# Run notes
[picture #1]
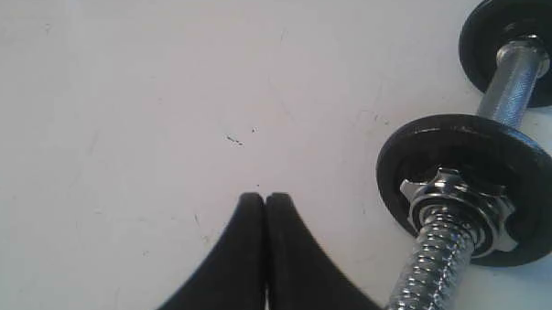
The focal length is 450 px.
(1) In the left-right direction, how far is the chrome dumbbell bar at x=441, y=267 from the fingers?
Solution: right by 7.4 centimetres
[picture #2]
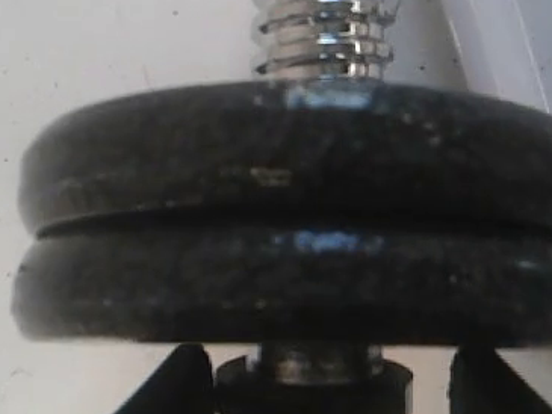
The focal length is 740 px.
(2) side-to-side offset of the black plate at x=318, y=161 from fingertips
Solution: left by 0.2 centimetres
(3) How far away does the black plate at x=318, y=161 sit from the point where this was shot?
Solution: roughly 7.4 centimetres
